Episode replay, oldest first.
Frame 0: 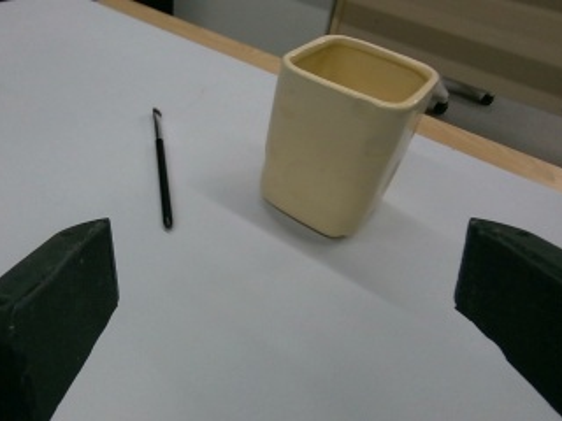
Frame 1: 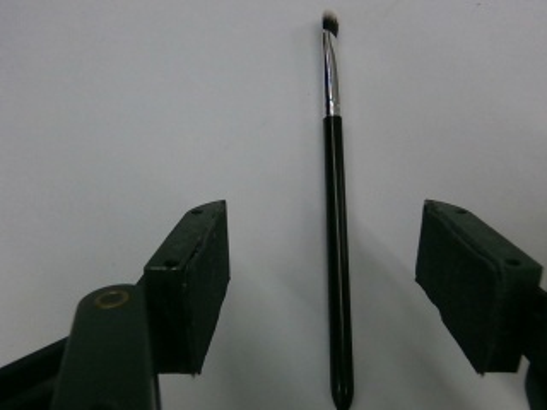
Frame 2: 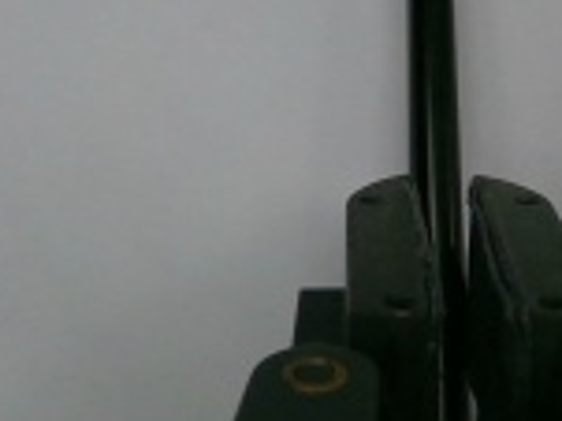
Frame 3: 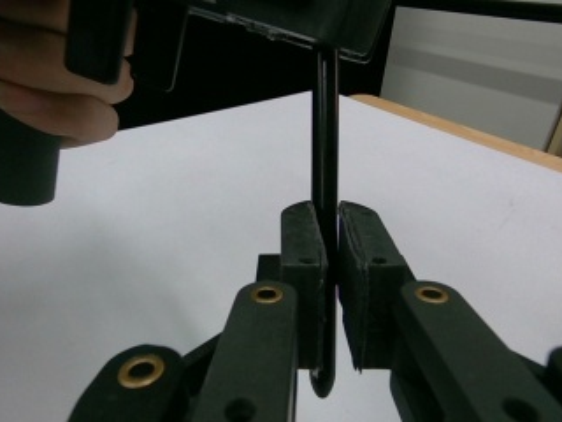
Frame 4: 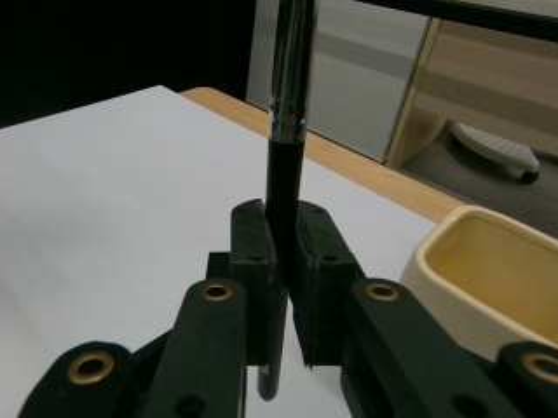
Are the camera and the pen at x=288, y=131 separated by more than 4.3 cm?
yes
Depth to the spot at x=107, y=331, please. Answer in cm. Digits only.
25.3
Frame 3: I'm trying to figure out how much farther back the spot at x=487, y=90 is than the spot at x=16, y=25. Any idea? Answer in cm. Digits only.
125.2
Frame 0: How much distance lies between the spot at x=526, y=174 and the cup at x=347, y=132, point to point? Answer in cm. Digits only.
29.5
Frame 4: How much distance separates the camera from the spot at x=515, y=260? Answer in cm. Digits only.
23.1
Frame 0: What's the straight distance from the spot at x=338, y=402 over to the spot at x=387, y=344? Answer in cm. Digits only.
4.7
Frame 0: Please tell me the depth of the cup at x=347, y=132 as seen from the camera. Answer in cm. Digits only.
21.4
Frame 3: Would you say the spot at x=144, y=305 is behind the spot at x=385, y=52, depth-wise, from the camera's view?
no
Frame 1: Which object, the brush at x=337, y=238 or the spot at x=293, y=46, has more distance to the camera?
spot at x=293, y=46
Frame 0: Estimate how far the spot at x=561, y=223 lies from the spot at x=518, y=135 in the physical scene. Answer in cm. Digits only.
172.3
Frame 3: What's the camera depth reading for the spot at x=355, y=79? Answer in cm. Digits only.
150.3
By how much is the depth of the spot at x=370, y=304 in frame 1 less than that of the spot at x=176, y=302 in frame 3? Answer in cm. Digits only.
10.2
